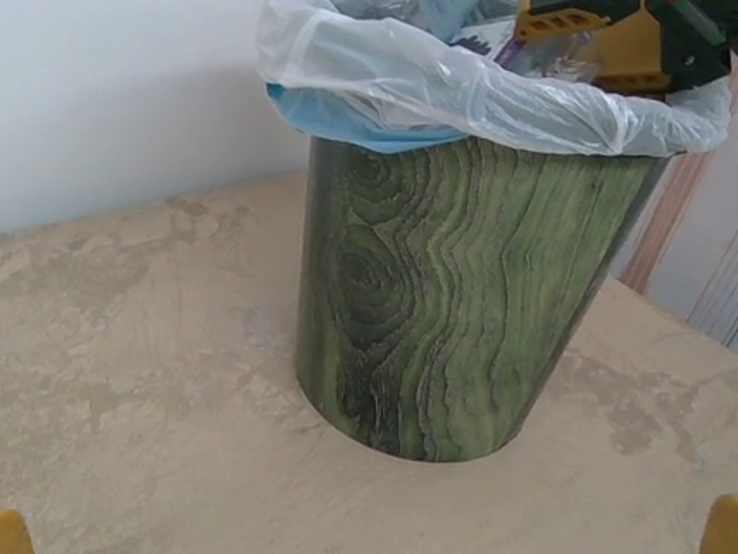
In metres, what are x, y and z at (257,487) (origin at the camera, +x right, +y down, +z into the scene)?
(-0.069, 0.131, 0.414)

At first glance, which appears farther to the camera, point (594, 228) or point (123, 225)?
point (123, 225)

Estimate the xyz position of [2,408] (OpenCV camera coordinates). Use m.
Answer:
(-0.237, 0.085, 0.426)

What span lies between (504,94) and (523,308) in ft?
0.47

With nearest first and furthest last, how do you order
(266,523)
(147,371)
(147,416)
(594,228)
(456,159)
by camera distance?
(456,159) → (594,228) → (266,523) → (147,416) → (147,371)

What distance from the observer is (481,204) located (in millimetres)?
340

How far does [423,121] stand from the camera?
0.998ft

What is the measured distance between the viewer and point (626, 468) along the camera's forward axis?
1.595 ft

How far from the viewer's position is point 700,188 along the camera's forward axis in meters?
0.69

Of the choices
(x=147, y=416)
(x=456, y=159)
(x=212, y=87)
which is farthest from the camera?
(x=212, y=87)

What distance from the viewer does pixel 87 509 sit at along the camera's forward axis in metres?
0.38

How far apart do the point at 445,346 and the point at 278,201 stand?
1.213ft

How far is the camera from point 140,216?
64.5 centimetres

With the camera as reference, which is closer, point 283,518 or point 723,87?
point 723,87

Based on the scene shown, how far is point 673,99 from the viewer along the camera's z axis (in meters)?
0.33

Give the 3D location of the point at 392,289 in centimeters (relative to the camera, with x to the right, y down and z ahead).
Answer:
(1.3, 0.7, 38.2)

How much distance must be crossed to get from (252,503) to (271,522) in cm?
1.8

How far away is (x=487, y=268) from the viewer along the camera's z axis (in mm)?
366

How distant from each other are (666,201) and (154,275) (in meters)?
0.53

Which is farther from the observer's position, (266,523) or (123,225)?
(123,225)

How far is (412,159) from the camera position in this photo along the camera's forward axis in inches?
13.18

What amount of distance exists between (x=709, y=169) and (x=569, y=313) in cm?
37.8

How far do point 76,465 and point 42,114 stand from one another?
323 millimetres
